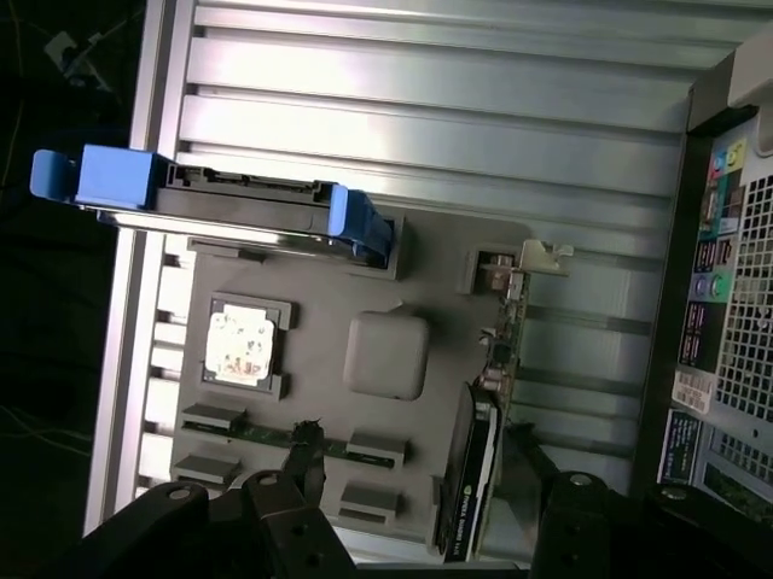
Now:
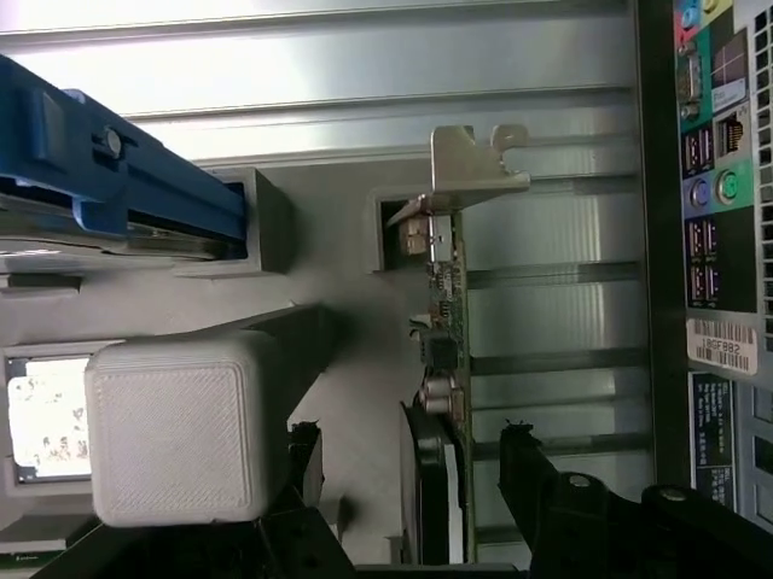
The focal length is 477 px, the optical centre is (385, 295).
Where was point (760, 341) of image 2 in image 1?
[713, 393]
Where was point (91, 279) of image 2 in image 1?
[272, 258]
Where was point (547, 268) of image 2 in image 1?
[584, 314]
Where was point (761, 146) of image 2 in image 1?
[738, 266]
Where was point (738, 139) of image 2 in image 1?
[728, 256]
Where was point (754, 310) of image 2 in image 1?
[714, 372]
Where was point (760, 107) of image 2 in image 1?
[742, 241]
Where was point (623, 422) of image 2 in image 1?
[617, 435]
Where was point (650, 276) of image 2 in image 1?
[655, 335]
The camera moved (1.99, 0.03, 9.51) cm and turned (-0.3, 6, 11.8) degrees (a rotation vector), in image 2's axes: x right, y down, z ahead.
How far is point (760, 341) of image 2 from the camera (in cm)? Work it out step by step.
In image 1: (713, 393)
Lens distortion: small
With the camera's turn undone = (713, 393) rotated by (0.3, -6, -11.8) degrees = (656, 325)
Disparity in x = 656 - 760 = -104 px
Pixels from centre = 656 - 385 = 271 px
Depth = (focal length × move right - pixels from centre × move ahead) / disparity = (477 × 1.99 - 271 × 9.51) / (-104) = (949.23 - 2577.21) / (-104) = -1627.98 / (-104) = 15.7 cm
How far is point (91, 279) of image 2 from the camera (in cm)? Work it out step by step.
In image 1: (272, 258)
Lens distortion: small
With the camera's turn undone = (272, 258) rotated by (0.3, -6, -11.8) degrees = (212, 284)
Disparity in x = 212 - 91 = 121 px
Pixels from centre = 212 - 385 = -173 px
Depth = (focal length × move right - pixels from centre × move ahead) / disparity = (477 × 1.99 - (-173) × 9.51) / 121 = (949.23 - (-1645.23)) / 121 = 2594.46 / 121 = 21.4 cm
